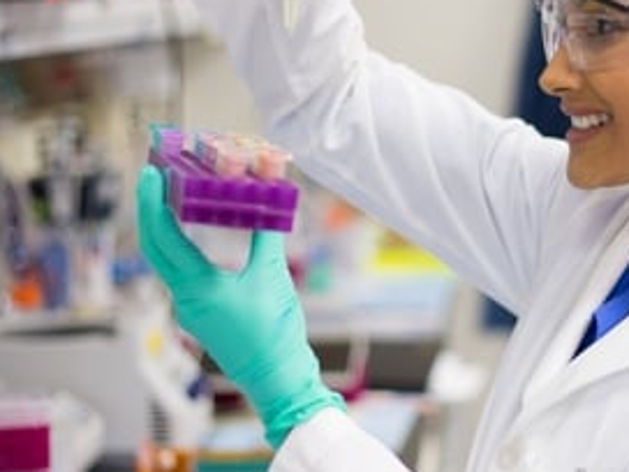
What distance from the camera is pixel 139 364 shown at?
2802 mm

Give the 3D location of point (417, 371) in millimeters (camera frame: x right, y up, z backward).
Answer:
(201, -264, -3476)

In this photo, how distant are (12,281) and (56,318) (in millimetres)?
244

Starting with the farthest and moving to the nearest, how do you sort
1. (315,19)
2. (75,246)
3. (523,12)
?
(523,12)
(75,246)
(315,19)

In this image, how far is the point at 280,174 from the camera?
5.19 feet

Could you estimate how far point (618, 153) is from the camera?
165cm

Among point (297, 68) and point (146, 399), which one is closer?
point (297, 68)

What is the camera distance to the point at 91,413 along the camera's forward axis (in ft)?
9.09

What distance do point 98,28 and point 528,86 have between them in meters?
2.40

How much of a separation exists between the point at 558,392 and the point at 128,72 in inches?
108

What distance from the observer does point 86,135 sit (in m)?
3.82

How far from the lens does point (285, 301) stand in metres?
1.58

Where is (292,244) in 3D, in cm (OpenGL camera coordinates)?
(-5, -2, -406)

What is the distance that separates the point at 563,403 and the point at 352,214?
10.9 ft

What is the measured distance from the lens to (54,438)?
7.25ft

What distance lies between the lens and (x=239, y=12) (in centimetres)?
198

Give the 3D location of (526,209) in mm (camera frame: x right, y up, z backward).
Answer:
(240, 30, -2016)

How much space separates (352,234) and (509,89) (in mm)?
766

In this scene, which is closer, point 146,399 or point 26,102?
point 146,399

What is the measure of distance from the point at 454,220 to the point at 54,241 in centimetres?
142

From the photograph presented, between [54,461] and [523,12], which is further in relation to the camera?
[523,12]

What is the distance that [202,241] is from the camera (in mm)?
1571

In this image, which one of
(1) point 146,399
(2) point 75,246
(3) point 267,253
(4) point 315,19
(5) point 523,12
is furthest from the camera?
(5) point 523,12
